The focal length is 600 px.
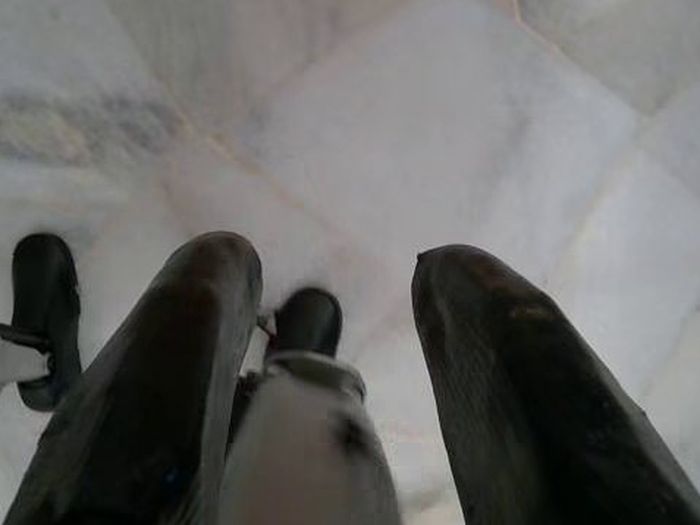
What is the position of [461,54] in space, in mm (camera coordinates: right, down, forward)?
(117, -221, 624)

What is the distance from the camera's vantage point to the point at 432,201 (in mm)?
638

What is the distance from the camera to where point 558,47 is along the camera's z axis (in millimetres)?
629

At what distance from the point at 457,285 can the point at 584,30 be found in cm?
64.0

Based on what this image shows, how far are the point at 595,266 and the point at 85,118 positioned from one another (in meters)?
0.576

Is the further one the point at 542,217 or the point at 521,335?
the point at 542,217

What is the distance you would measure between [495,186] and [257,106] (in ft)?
0.883

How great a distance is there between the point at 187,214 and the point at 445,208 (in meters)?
0.281

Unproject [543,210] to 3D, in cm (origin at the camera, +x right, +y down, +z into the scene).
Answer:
(20.3, -5.6, 64.2)

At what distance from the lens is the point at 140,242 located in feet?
2.095

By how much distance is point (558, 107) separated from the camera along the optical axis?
63.5 cm

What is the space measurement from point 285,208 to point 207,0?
0.242 m

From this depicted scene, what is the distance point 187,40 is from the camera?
616mm

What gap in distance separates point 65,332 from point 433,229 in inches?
16.02

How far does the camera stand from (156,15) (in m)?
0.613

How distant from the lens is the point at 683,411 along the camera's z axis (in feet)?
2.207

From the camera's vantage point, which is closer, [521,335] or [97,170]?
[521,335]

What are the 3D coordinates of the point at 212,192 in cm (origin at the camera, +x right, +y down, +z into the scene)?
(-15.3, -7.7, 63.3)

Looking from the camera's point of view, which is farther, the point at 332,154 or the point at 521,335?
the point at 332,154

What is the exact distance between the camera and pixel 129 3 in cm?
61.1

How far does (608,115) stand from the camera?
25.13 inches
